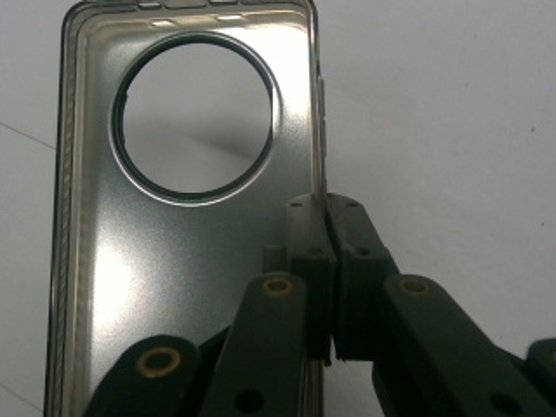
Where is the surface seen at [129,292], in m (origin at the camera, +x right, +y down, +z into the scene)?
(-0.038, 0.022, 0.098)

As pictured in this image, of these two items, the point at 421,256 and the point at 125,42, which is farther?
the point at 421,256

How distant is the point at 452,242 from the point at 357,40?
0.346 ft

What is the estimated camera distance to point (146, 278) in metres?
0.099

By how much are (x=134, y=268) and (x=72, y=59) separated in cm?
6.0

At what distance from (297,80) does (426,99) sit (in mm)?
90

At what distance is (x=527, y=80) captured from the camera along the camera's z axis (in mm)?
168

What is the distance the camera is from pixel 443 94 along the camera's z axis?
0.170 metres

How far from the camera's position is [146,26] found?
4.38 inches

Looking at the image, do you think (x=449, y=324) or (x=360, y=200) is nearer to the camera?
(x=449, y=324)

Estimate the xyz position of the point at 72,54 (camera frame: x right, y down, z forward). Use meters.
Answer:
(-0.057, -0.042, 0.105)

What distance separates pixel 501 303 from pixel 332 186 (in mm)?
79

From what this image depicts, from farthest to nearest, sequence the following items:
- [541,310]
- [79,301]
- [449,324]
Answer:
[541,310]
[79,301]
[449,324]

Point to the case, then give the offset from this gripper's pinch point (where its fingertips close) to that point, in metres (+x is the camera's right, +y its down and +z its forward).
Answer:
[171,261], offset (-0.039, 0.007, -0.013)

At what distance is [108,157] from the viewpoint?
10.5 centimetres

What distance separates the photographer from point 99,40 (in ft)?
0.361

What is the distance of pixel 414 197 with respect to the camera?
0.514 ft

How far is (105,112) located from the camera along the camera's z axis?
0.350ft
